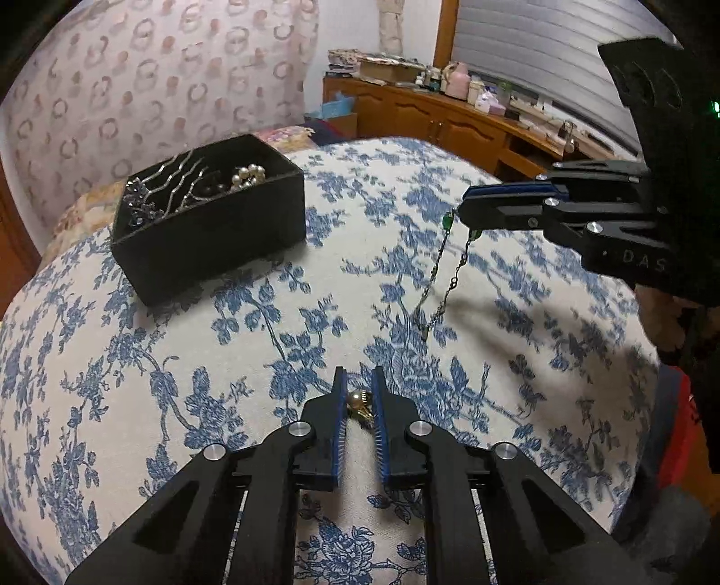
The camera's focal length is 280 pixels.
> From the camera's point of view, which is nearer: pixel (x=320, y=325) or pixel (x=416, y=444)? Tell me briefly.
Pixel (x=416, y=444), I think.
> From where the camera stands, is pixel (x=332, y=541) or pixel (x=556, y=382) closer? Tell me briefly.
Closer: pixel (x=332, y=541)
> Distance from pixel (x=282, y=485) to pixel (x=556, y=382)? Roughly is fine. Tell me briefly.
Looks like 0.17m.
> Need to know if pixel (x=282, y=485) is further from the camera than pixel (x=371, y=527). Return a boolean.
false
> does pixel (x=343, y=471) sit further than 0.06m away from the lens
Return a boolean.
true
